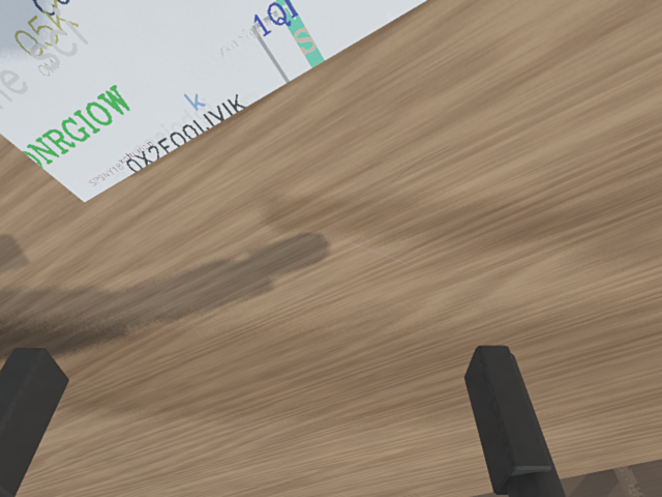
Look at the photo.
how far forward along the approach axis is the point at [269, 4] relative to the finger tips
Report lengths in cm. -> 4.6 centimeters
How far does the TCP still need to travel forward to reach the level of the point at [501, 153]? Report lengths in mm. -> 62 millimeters
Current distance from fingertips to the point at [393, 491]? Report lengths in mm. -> 312 millimeters
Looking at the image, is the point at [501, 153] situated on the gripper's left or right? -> right
